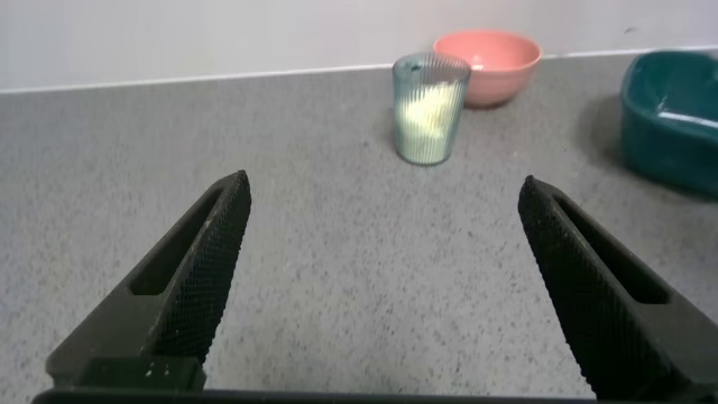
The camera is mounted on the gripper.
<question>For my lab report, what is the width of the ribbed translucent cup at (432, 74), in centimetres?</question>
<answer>7.2 centimetres.</answer>
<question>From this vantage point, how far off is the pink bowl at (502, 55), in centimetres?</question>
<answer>55.0 centimetres.</answer>
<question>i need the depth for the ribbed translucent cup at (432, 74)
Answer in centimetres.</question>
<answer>43.3 centimetres.</answer>
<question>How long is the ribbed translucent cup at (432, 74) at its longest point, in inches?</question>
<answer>5.1 inches.</answer>
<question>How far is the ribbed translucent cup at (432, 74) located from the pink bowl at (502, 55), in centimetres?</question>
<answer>19.1 centimetres.</answer>
